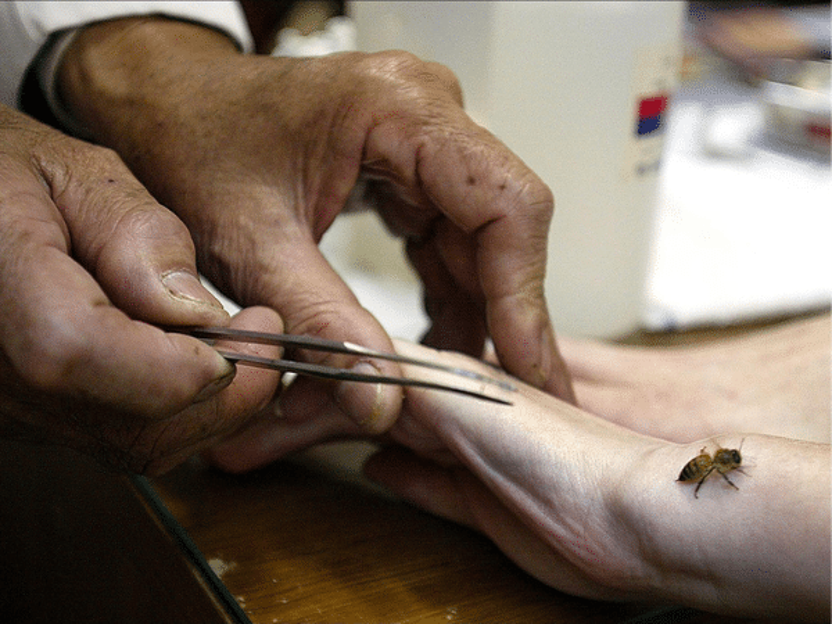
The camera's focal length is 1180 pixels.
Guess how far the metal tweezers seen at column 340, row 350 is from the lens.
=> Its depth is about 287 mm.
the metal tweezers seen at column 340, row 350 how wide
=> About 8 mm.
